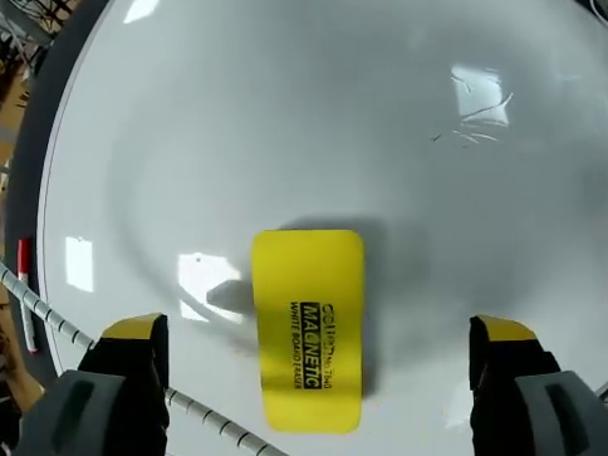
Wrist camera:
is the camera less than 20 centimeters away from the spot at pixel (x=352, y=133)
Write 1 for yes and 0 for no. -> 1
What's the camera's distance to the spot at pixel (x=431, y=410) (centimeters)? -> 12.9 centimeters
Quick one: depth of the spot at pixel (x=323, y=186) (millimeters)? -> 141 millimeters
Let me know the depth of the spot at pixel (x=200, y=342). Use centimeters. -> 14.4 centimeters
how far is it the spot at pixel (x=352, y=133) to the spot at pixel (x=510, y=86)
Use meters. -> 0.137 meters
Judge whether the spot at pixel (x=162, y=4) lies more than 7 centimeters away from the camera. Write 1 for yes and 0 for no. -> 1
